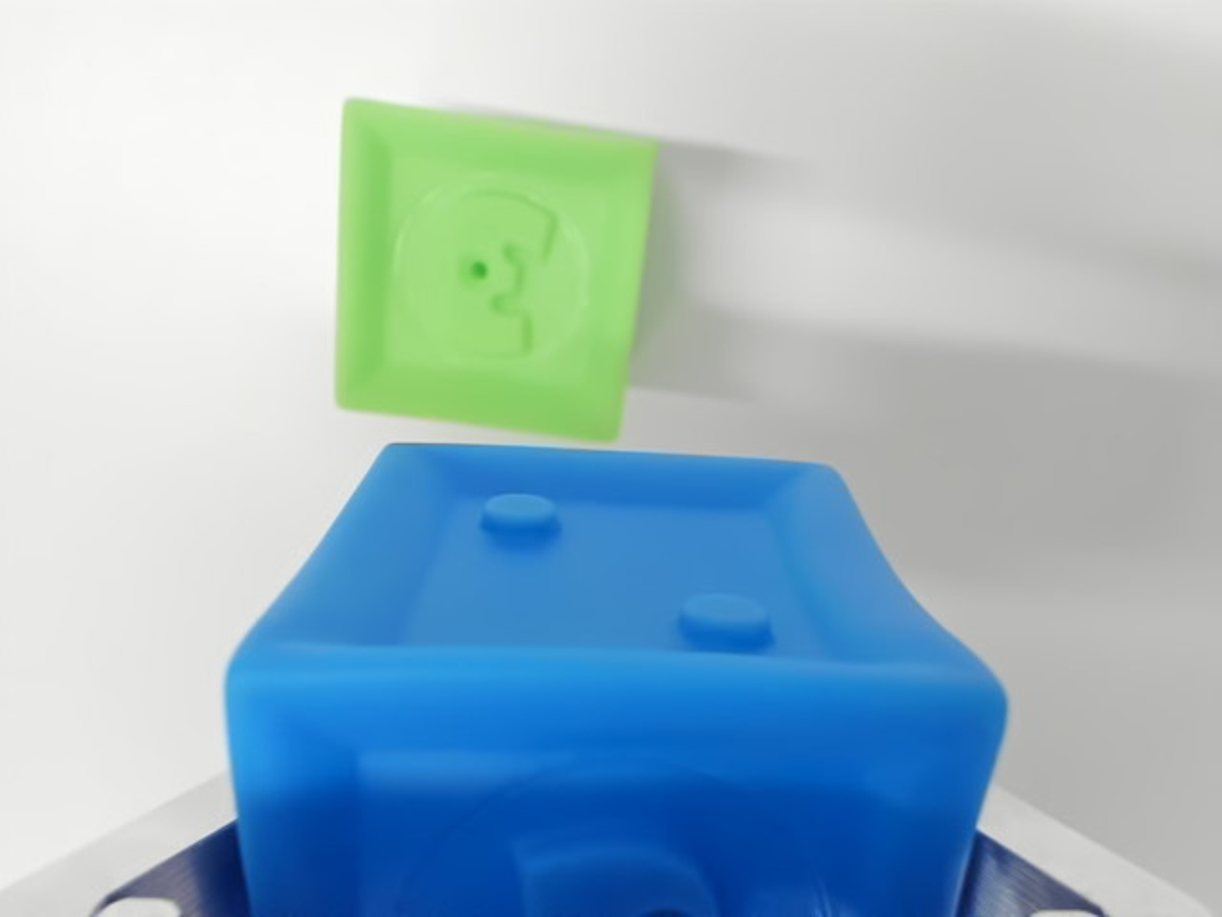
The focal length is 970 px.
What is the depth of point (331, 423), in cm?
23.6
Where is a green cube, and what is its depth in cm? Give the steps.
Position in the image: (493, 230)
Opposite edges: (464, 420), (502, 119)
Span in the image = sqrt((502 - 464)^2 + (420 - 119)^2) = 303 px
True span ≈ 5.5 cm
Depth = focal length * true span / span in the image = 970 * 5.5 / 303 = 17.6 cm
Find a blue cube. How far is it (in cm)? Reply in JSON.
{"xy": [558, 682], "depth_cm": 6.9}
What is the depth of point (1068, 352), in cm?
23.1
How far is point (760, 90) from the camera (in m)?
0.214
